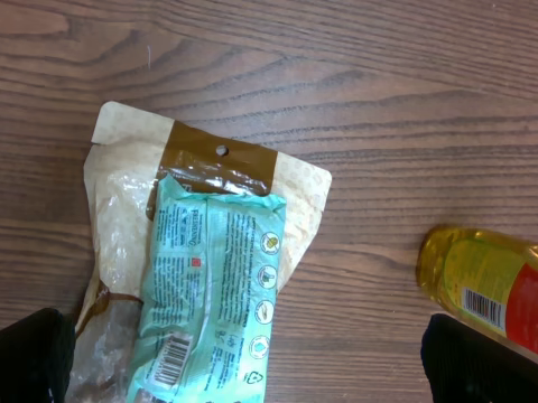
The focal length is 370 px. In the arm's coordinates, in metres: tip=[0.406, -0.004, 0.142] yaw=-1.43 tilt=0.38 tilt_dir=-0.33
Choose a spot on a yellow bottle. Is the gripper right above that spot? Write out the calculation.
Yellow bottle: pixel (490, 275)
Where the gripper would land: (207, 240)
Error right in the image ≈ 0.173 m
Error up in the image ≈ -0.027 m
Image right, in the arm's axes = (cos(yaw), sin(yaw)) = (cos(-1.43), sin(-1.43)) = (0.140, -0.990)
Image up, in the arm's axes = (-sin(yaw), cos(yaw)) = (0.990, 0.140)
Move = error right × image right + error up × image up = 0.173 × (0.140, -0.990) + (-0.027) × (0.990, 0.140) = (-0.003, -0.175) m
Target = tip + move = (0.406, -0.004) + (-0.003, -0.175) = (0.403, -0.179) m
Distance to move = √((-0.003)² + (-0.175)²) = 0.175 m
Lined up (within 0.02 m)? 0.175 ≥ 0.02, so no
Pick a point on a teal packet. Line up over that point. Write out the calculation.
Teal packet: pixel (201, 354)
Where the gripper would land: (207, 240)
Error right in the image ≈ -0.004 m
Error up in the image ≈ -0.062 m
Image right, in the arm's axes = (cos(yaw), sin(yaw)) = (cos(-1.43), sin(-1.43)) = (0.140, -0.990)
Image up, in the arm's axes = (-sin(yaw), cos(yaw)) = (0.990, 0.140)
Move = error right × image right + error up × image up = -0.004 × (0.140, -0.990) + (-0.062) × (0.990, 0.140) = (-0.062, -0.005) m
Target = tip + move = (0.406, -0.004) + (-0.062, -0.005) = (0.344, -0.009) m
Distance to move = √((-0.062)² + (-0.005)²) = 0.062 m
Lined up before the move (within 0.02 m)? 0.062 ≥ 0.02, so no
